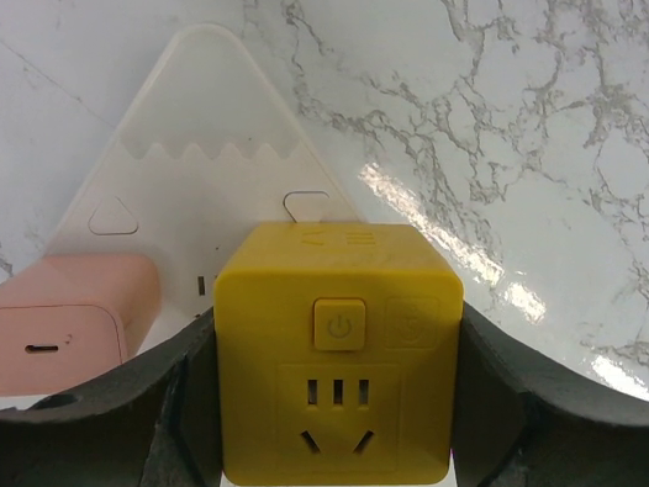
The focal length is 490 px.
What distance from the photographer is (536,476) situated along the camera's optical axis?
73 mm

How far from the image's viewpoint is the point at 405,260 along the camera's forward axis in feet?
0.390

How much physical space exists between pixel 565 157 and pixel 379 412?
16.2cm

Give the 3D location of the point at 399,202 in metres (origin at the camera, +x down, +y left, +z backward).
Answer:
(-0.018, -0.033, -0.212)

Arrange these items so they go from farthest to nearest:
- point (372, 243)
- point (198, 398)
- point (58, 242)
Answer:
point (58, 242)
point (372, 243)
point (198, 398)

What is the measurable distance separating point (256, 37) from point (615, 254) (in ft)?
0.628

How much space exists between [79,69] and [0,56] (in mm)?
29

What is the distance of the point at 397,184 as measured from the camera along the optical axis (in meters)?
0.212

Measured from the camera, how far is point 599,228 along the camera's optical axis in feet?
0.727

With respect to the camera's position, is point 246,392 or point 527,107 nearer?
point 246,392

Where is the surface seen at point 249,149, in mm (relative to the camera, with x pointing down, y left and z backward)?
(-39, 31, -202)

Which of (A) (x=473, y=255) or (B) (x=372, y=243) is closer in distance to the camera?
(B) (x=372, y=243)

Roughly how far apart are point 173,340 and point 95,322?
4.4cm

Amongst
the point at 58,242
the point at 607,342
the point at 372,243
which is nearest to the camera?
the point at 372,243

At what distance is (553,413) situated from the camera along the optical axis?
0.067m

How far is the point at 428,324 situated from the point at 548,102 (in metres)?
0.154

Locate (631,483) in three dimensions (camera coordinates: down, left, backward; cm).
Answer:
(2.7, -3.4, -5.1)

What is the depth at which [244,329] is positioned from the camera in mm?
113

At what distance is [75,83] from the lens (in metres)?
0.198

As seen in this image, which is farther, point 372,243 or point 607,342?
point 607,342

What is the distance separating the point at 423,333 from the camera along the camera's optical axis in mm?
113

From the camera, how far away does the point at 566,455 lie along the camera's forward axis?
2.47 inches

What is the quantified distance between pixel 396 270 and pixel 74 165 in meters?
0.152
